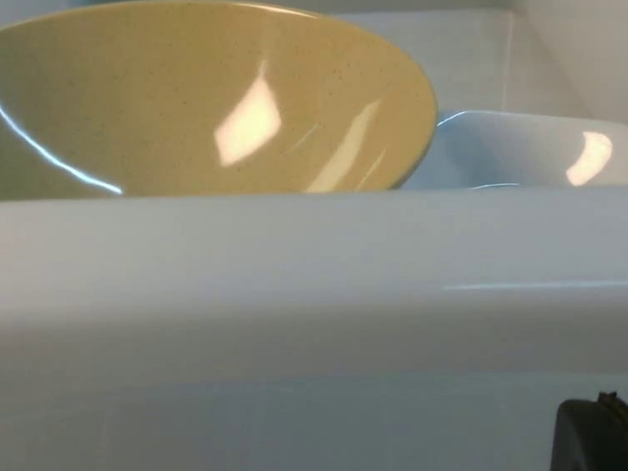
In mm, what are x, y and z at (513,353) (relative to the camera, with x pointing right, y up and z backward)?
(35, -21, -130)

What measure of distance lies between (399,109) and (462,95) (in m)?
0.18

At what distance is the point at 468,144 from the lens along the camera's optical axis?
38.4 centimetres

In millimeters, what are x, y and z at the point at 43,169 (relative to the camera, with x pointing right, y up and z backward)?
(-121, 29, -344)

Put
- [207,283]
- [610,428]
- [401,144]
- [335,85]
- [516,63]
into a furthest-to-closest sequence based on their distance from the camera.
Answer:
1. [516,63]
2. [335,85]
3. [401,144]
4. [207,283]
5. [610,428]

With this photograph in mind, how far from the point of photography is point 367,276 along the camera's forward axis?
125mm

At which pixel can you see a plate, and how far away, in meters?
(550, 151), 0.374 meters

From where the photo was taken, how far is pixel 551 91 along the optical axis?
0.48 metres

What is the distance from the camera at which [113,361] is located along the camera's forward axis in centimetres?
12.9

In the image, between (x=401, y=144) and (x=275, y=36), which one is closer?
(x=401, y=144)

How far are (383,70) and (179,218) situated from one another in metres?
0.22

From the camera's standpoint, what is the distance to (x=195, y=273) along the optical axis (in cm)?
12.7

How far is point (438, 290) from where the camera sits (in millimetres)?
124

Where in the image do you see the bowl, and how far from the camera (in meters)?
(133, 105), 0.376 meters

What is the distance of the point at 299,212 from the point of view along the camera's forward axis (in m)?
0.14

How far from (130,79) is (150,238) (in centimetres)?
26.5

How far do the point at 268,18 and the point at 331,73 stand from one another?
4.8 centimetres

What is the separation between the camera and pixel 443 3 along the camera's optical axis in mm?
588

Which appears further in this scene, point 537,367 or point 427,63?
point 427,63
